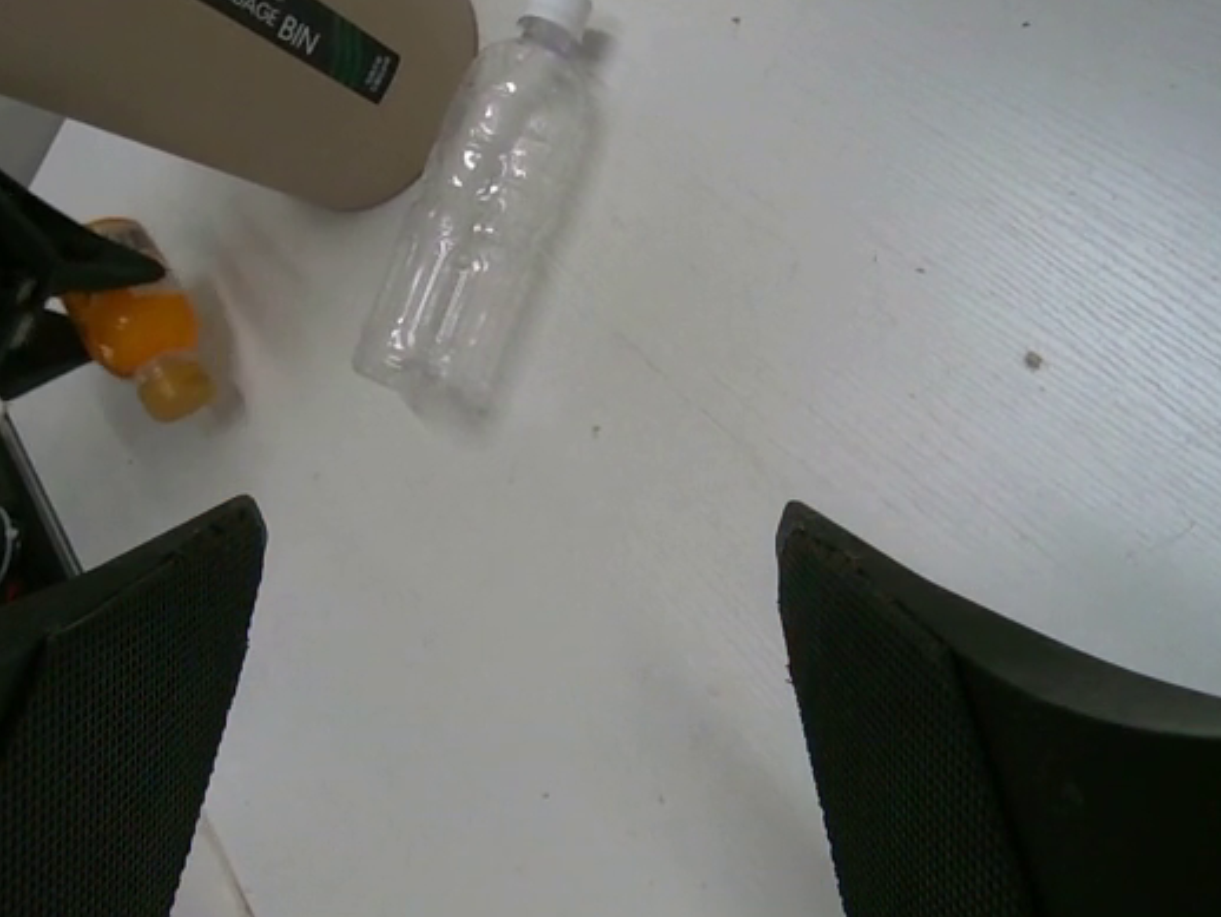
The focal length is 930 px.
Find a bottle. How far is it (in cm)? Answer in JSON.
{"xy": [505, 156], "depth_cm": 45.3}
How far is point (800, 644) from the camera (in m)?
0.134
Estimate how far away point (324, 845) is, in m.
0.496
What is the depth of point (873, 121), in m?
0.386
